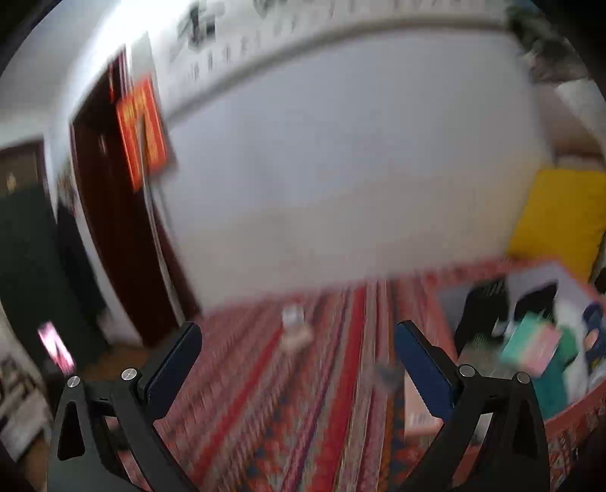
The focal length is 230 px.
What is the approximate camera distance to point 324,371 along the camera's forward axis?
450 millimetres

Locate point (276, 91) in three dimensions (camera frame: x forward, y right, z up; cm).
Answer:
(67.0, -8.2, 58.0)

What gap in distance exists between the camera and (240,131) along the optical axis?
758mm

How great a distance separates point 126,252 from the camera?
1488 millimetres

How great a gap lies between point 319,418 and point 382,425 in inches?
4.45

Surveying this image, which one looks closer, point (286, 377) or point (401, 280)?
point (286, 377)

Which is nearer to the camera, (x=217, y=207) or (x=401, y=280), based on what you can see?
(x=401, y=280)

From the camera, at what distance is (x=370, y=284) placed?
2.407 ft

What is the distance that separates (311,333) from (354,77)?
80.6cm

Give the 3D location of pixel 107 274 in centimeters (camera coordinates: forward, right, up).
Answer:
(138.7, -152.3, -14.2)

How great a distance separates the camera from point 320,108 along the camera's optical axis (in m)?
0.659

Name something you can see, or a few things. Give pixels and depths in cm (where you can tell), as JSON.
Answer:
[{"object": "yellow cushion", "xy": [561, 220]}, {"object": "container", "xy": [445, 318]}, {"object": "dark doorway", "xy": [114, 227], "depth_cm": 140.6}]

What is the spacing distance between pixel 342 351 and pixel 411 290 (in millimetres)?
281

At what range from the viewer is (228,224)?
3.020 feet

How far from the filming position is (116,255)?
4.700 feet

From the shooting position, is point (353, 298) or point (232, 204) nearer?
point (353, 298)

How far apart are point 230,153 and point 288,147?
234 mm

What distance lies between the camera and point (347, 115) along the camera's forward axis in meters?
0.645
